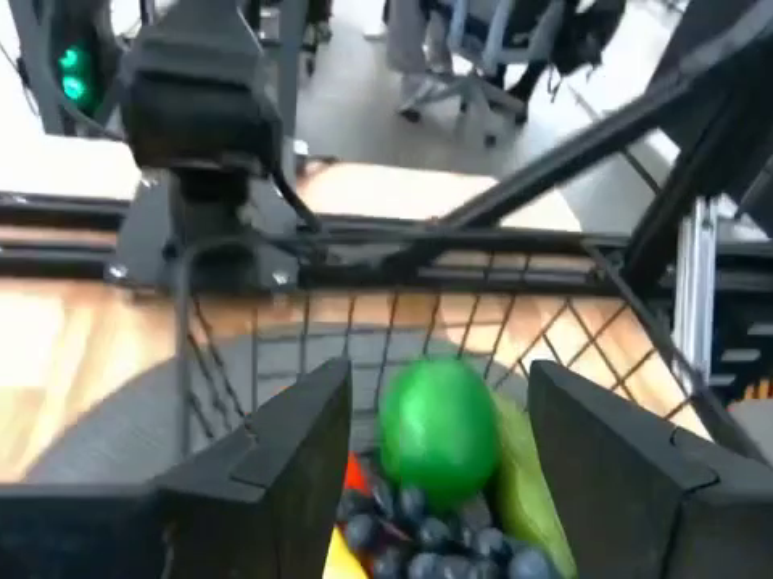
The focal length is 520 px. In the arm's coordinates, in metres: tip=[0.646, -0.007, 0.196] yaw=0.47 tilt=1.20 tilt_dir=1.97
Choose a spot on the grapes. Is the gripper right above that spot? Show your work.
Grapes: at (416, 529)
Where the gripper would land: below the picture
Error right in the picture ≈ 0.024 m
Error up in the picture ≈ 0.041 m
Picture right, in the arm's axes = (cos(yaw), sin(yaw)) = (cos(0.47), sin(0.47)) = (0.892, 0.453)
Picture up, in the arm's axes = (-sin(yaw), cos(yaw)) = (-0.453, 0.892)
Move = error right * picture right + error up * picture up = 0.024 * (0.892, 0.453) + 0.041 * (-0.453, 0.892) = (0.003, 0.047) m
Goal = tip + move = (0.646, -0.007) + (0.003, 0.047) = (0.649, 0.040) m
Length of the move = sqrt(0.003^2 + 0.047^2) = 0.047 m
Lined up (within 0.02 m)? 0.047 >= 0.02, so no
